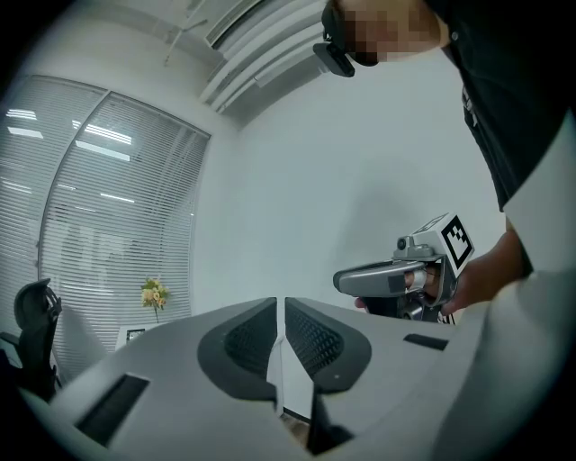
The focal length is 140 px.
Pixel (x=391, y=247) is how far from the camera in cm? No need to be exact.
46 centimetres

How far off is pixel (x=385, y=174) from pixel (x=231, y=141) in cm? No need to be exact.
149 centimetres

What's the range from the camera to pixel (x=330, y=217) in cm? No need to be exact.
63 centimetres

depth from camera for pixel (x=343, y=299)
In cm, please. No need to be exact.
54 centimetres

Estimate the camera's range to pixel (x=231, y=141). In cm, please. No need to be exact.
128 centimetres

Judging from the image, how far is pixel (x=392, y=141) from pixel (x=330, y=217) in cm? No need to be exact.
50 centimetres

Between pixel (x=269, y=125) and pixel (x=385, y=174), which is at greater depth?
pixel (x=269, y=125)

